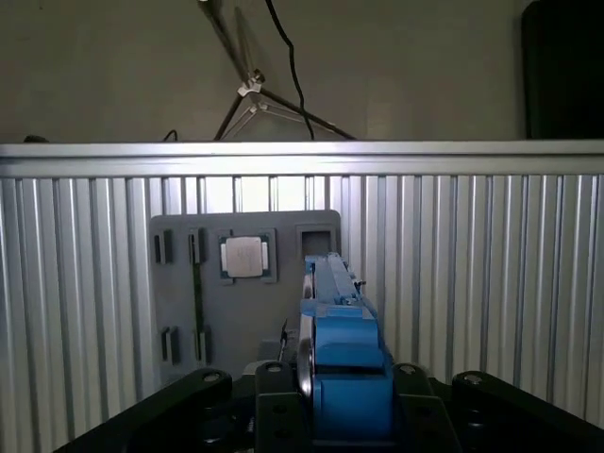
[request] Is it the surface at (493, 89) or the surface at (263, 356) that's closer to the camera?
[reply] The surface at (263, 356).
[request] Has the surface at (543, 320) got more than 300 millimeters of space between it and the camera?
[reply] yes
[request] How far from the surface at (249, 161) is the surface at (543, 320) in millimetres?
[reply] Close to 376 millimeters.
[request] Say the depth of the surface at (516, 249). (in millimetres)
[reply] I'd say 417 millimeters.
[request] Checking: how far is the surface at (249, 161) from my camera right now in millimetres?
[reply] I'd say 408 millimeters.
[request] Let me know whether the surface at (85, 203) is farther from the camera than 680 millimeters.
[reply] no
